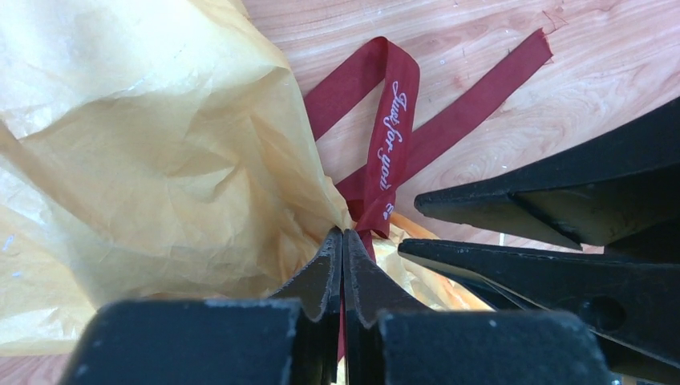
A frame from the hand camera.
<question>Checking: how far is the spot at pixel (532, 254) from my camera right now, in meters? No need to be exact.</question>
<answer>It's roughly 0.10 meters from the lens.</answer>
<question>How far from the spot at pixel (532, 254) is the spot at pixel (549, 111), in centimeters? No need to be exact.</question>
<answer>The distance is about 23 centimeters.</answer>
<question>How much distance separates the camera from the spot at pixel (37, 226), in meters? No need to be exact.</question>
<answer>The spot at pixel (37, 226) sits about 0.08 meters away.</answer>
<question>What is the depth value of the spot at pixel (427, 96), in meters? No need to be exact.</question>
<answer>Around 0.24 meters.</answer>
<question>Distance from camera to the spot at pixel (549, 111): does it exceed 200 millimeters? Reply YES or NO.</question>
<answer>YES</answer>
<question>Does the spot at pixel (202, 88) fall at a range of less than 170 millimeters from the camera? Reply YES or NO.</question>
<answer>YES</answer>
